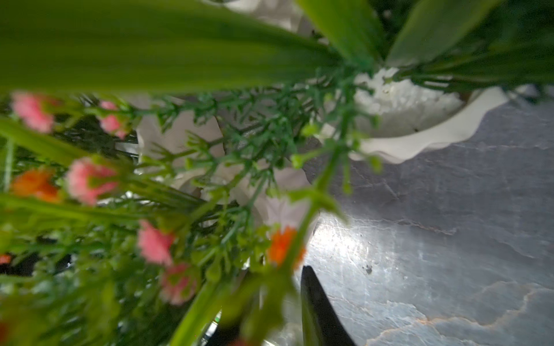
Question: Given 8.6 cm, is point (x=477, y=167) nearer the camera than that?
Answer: No.

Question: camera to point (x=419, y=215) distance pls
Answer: Its depth is about 14.0 cm.

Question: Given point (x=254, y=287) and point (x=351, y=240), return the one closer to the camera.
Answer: Point (x=254, y=287), it seems.

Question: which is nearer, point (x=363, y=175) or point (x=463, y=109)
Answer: Point (x=463, y=109) is closer to the camera.

